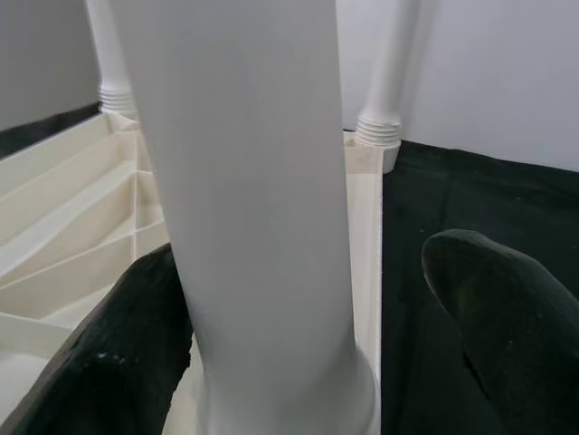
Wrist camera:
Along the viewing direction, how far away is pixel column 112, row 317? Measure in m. about 0.064 m
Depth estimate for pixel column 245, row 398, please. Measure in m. about 0.075 m
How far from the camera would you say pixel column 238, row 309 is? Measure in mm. about 66 mm
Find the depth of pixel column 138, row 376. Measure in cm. about 6.0 cm
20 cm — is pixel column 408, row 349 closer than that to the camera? no
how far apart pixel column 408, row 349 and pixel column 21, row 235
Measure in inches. about 12.8 in
